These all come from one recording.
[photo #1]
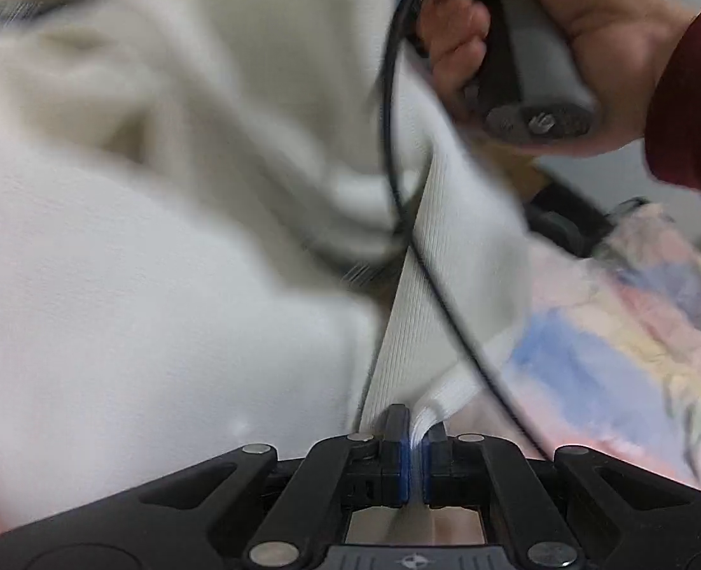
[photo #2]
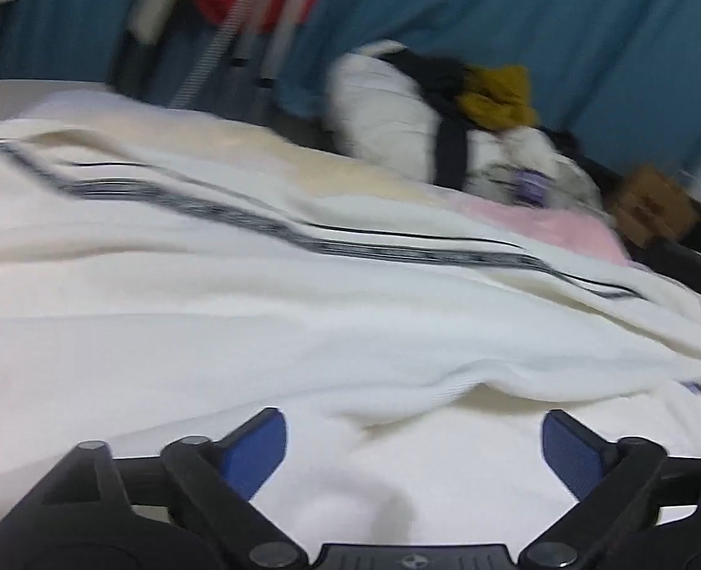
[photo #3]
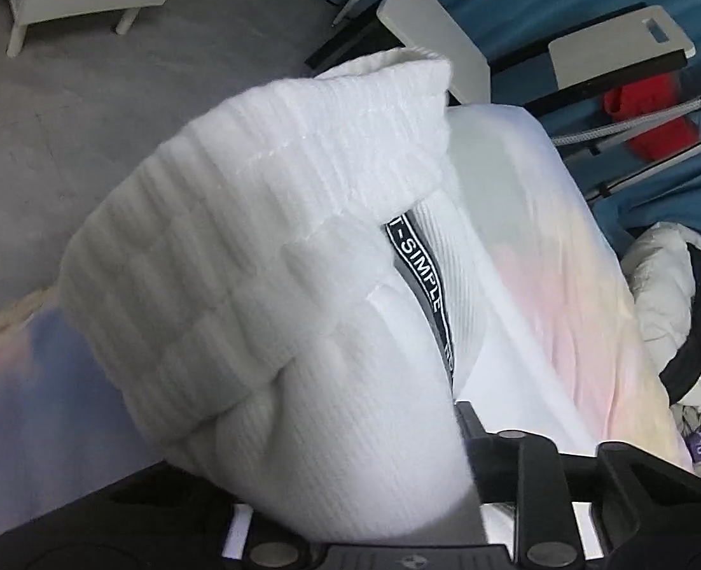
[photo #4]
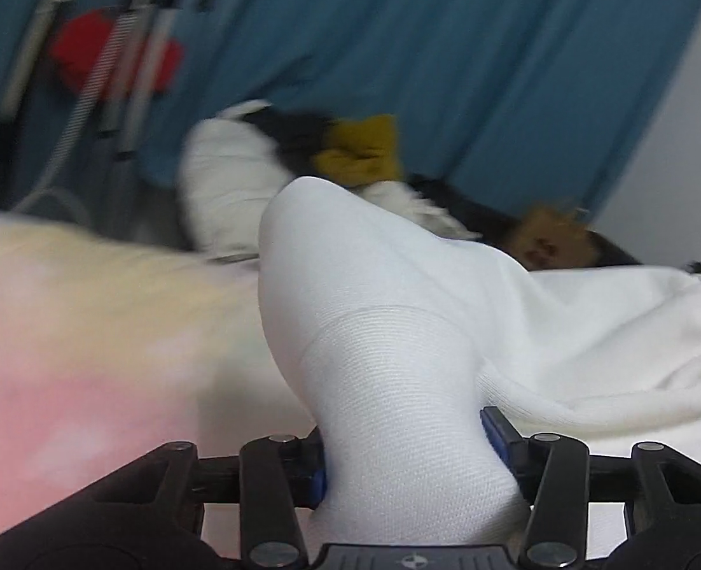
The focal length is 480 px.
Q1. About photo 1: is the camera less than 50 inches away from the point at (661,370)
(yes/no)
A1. Yes.

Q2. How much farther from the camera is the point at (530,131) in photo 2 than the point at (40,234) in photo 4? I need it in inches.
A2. 25.0 inches.

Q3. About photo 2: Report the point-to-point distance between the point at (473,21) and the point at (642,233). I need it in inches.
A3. Approx. 40.5 inches.

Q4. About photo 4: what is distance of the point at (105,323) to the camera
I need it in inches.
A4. Approx. 19.4 inches.

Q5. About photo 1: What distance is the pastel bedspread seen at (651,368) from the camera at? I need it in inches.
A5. Approx. 24.0 inches.

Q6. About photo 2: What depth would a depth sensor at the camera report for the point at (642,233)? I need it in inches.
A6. Approx. 63.1 inches.

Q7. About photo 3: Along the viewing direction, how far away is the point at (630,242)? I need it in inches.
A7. Approx. 52.9 inches.

